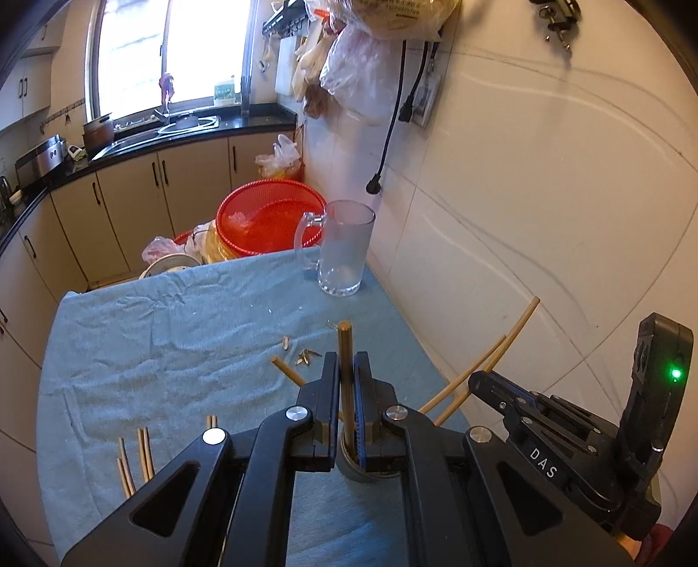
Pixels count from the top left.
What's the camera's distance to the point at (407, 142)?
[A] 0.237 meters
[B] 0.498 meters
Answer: [B] 0.498 meters
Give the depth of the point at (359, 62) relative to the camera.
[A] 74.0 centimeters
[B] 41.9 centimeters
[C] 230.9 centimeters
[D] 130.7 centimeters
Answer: [B] 41.9 centimeters
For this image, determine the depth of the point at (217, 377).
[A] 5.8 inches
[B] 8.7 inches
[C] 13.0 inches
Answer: [C] 13.0 inches
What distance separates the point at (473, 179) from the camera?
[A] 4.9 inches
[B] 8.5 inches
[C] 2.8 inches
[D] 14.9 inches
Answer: [D] 14.9 inches
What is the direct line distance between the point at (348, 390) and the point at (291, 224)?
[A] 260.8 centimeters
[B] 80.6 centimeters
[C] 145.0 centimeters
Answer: [B] 80.6 centimeters
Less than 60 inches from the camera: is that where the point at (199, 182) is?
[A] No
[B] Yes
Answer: [B] Yes
